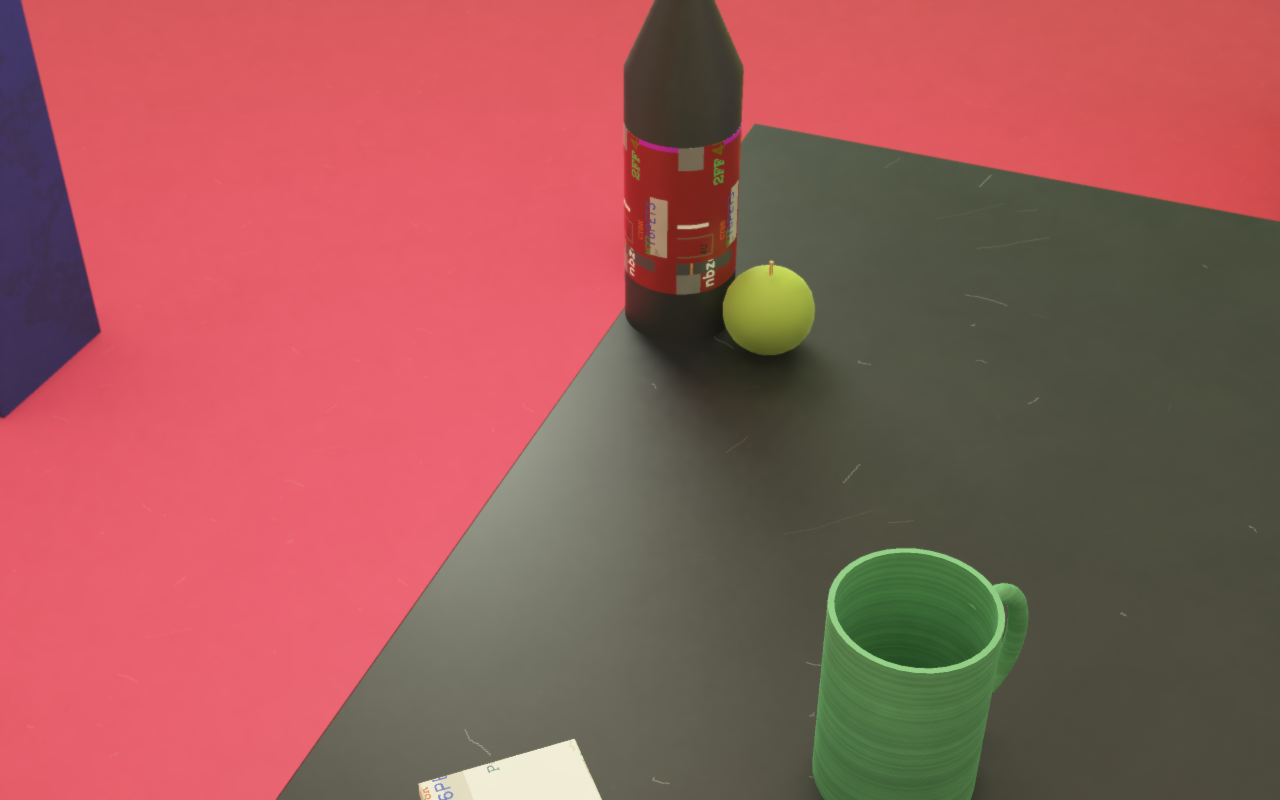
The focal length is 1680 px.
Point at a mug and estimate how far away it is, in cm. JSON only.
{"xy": [904, 708], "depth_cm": 76.2}
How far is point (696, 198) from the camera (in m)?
1.072
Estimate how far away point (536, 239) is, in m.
2.763
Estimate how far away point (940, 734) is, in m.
0.773
